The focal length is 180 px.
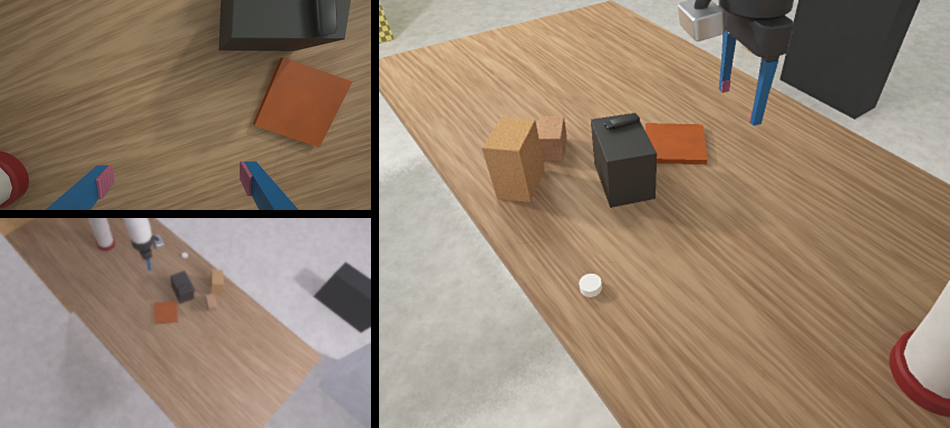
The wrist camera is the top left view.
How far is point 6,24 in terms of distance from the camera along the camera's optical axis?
25.4 cm

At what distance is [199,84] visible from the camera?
0.255 metres

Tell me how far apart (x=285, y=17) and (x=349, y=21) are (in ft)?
0.492

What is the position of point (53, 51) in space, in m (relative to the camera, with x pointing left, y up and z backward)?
(0.189, 0.076, -0.257)

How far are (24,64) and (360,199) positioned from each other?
0.548 meters

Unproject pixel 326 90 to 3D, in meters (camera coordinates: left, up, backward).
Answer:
(-0.191, 0.020, -0.239)

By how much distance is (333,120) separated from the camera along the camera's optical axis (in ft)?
0.836

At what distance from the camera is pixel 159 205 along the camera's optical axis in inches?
11.46

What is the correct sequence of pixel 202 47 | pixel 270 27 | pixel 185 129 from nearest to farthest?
pixel 270 27, pixel 202 47, pixel 185 129

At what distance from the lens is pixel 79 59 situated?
0.257 m

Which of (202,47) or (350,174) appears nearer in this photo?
(202,47)

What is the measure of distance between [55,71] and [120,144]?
5.62 inches

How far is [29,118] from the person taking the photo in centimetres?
27.6

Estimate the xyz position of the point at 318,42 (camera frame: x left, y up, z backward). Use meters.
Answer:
(-0.134, 0.063, -0.177)

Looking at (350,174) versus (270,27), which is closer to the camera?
(270,27)

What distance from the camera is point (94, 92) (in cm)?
26.4

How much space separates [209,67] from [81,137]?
0.731 ft

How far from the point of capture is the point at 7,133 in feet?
0.924

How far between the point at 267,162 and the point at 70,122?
30.8 centimetres

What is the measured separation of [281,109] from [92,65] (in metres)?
0.275

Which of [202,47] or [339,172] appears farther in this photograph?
[339,172]

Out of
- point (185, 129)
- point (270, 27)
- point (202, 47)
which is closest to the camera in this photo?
point (270, 27)

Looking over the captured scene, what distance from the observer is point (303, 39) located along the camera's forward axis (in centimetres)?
16.1
